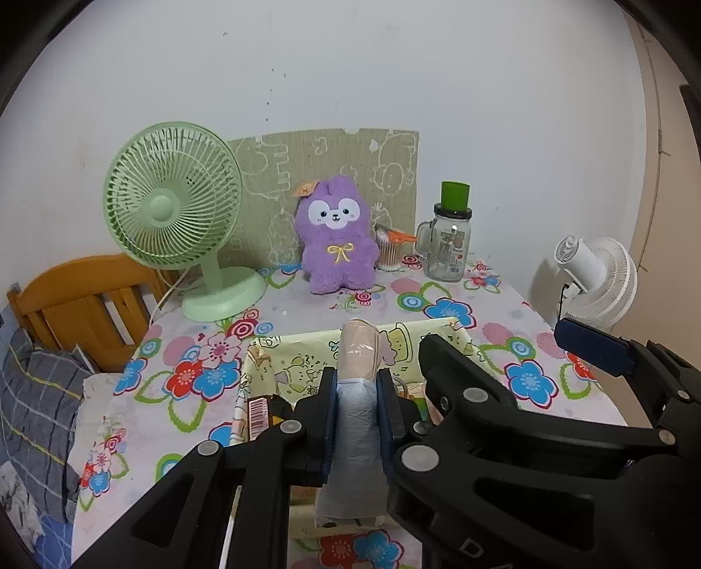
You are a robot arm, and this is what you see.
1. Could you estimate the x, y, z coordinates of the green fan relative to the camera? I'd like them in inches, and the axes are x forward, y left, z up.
(10.1, 8.7, 5.6)
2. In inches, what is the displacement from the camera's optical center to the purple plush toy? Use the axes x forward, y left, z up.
(17.5, 1.4, 5.7)
